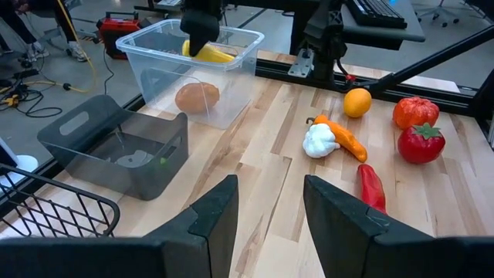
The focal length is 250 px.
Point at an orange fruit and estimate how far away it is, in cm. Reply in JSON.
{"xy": [357, 101], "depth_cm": 52.9}
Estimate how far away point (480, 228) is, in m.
0.36
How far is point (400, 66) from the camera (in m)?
2.46
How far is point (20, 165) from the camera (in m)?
1.51
